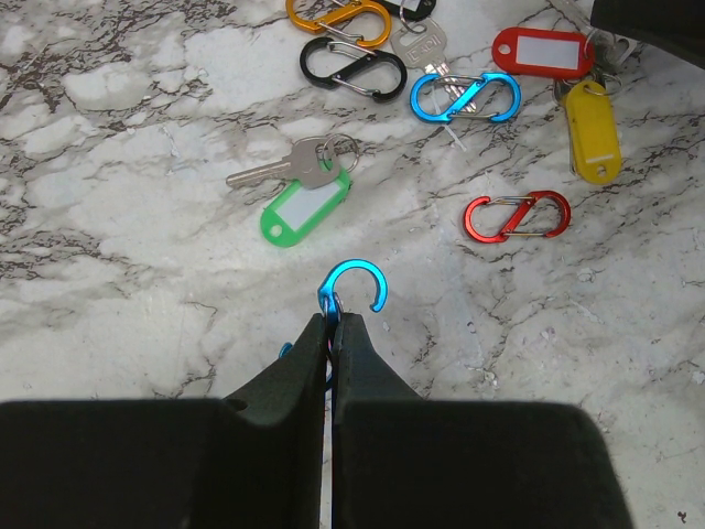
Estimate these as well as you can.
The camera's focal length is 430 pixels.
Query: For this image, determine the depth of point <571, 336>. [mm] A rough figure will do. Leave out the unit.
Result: 204
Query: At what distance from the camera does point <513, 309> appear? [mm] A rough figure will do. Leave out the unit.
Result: 204
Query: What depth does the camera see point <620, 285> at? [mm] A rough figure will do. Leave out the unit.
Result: 206
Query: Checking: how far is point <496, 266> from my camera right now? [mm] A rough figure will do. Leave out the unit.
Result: 205
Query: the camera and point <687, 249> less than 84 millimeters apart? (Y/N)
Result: N
